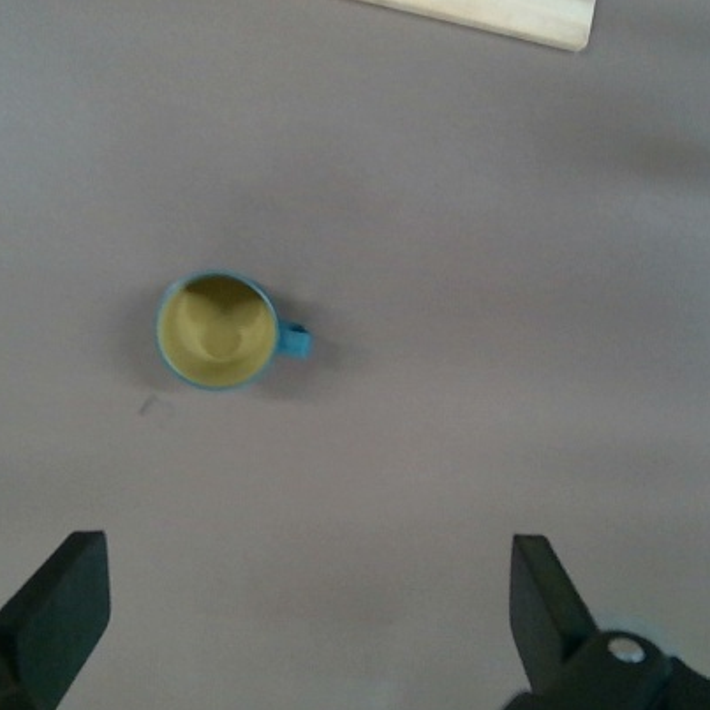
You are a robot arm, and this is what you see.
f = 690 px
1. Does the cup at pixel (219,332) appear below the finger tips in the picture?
No.
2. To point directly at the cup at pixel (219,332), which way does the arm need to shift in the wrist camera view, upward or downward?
Up.
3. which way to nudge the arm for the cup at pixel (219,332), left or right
Left.
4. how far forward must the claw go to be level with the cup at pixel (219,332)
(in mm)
390 millimetres.
